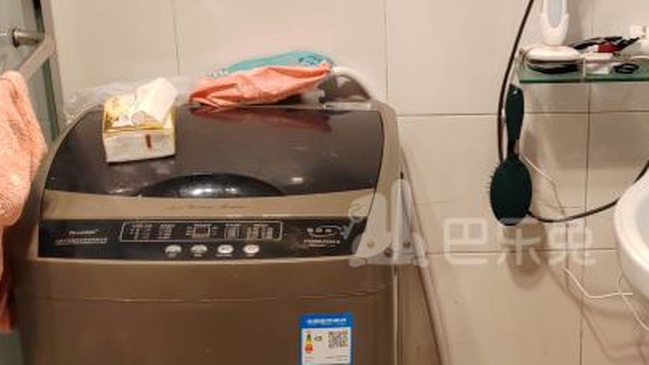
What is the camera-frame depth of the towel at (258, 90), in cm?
203.6
